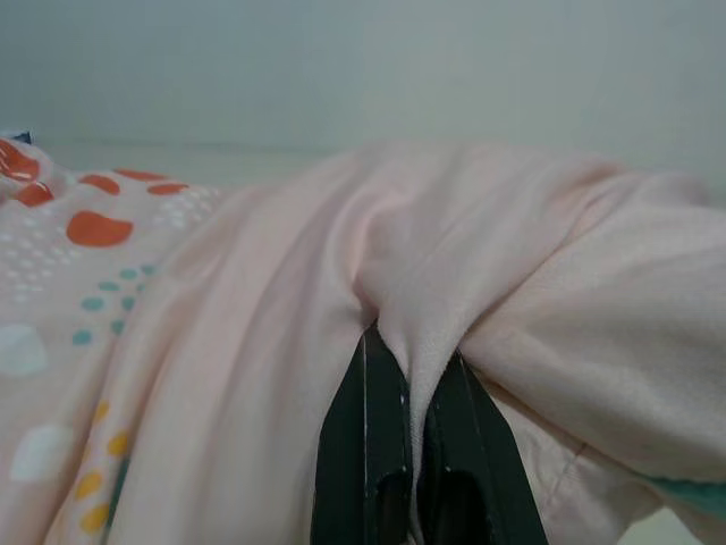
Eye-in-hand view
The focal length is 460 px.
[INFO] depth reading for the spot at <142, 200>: 20.4 centimetres
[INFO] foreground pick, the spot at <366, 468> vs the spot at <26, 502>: the spot at <366, 468>
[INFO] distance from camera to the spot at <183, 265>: 15.9 centimetres
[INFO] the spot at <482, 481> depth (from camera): 6.6 centimetres
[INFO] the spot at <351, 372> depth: 8.4 centimetres
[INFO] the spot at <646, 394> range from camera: 8.1 centimetres
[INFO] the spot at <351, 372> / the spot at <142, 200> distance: 16.1 centimetres
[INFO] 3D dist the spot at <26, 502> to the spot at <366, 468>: 9.2 centimetres
